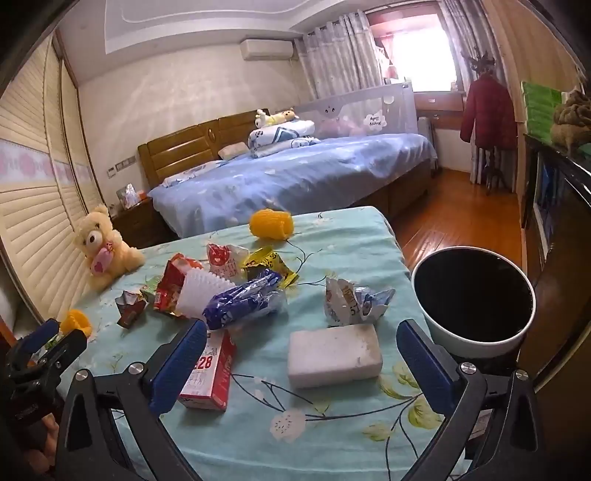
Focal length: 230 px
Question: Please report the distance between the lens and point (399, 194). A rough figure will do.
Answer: ~1216mm

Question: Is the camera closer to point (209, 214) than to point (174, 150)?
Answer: yes

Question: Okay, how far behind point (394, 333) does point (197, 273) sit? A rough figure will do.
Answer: ~41mm

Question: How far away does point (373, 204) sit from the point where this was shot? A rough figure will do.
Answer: ~1048mm

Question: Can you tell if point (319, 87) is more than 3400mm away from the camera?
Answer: no

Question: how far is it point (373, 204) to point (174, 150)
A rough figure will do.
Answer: ~2000mm

